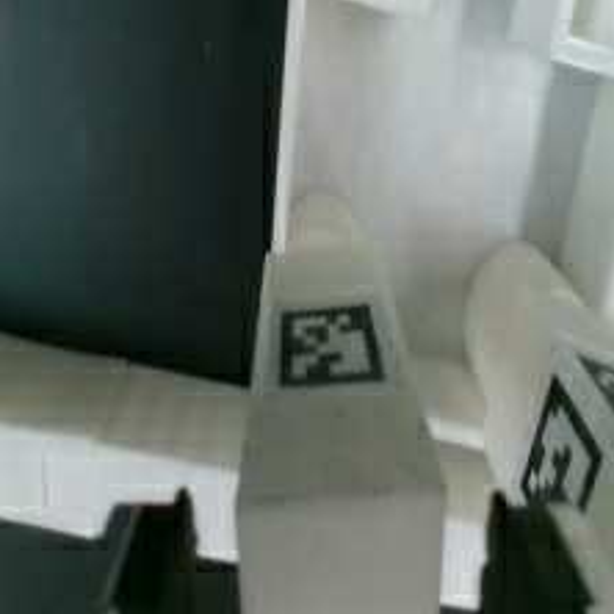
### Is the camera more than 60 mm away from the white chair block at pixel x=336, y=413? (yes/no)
Yes.

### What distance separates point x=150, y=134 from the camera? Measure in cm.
About 14.2 cm from the camera.

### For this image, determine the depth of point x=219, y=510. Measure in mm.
Maybe 138 mm.

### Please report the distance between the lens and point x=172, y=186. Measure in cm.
14.6 cm.

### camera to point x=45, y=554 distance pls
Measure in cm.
The depth is 18.0 cm.

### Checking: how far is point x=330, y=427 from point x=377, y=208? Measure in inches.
They're about 3.2 in apart.

